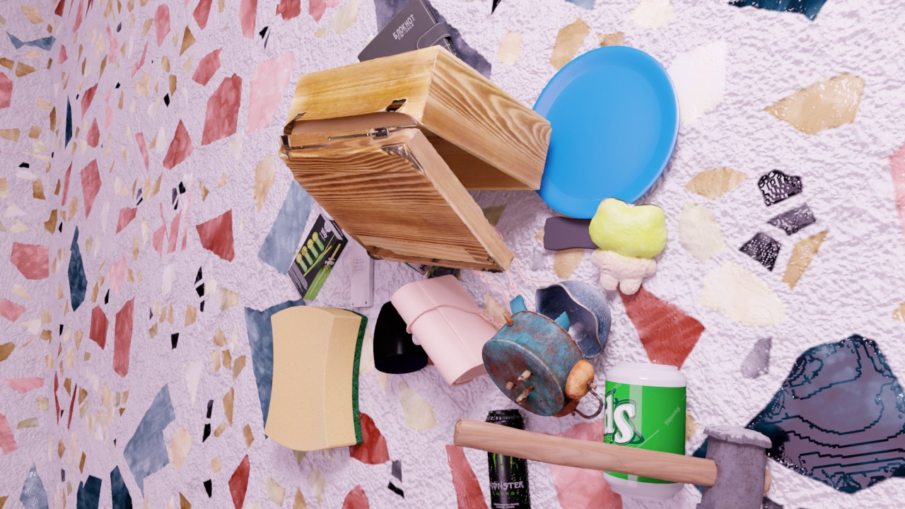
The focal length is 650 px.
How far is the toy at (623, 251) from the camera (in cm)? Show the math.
Edge pixels: (626, 203), (626, 294)
Physical size ~ 11.1 cm
Size in the image = 294 - 203 = 91 px
Distance = focal length * physical size / size in the image = 650 * 11.1 / 91 = 79.3 cm
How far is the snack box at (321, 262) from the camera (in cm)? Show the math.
Edge pixels: (335, 223), (297, 290)
Physical size ~ 14.9 cm
Size in the image = sqrt((335 - 297)**2 + (290 - 223)**2) = 77 px
Distance = focal length * physical size / size in the image = 650 * 14.9 / 77 = 125.8 cm
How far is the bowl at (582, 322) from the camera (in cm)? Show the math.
Edge pixels: (538, 288), (602, 351)
Physical size ~ 11.1 cm
Size in the image = sqrt((602 - 538)**2 + (351 - 288)**2) = 90 px
Distance = focal length * physical size / size in the image = 650 * 11.1 / 90 = 80.2 cm
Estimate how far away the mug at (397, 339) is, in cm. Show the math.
Edge pixels: (382, 305), (425, 367)
Physical size ~ 11.7 cm
Size in the image = sqrt((425 - 382)**2 + (367 - 305)**2) = 75 px
Distance = focal length * physical size / size in the image = 650 * 11.7 / 75 = 101.4 cm
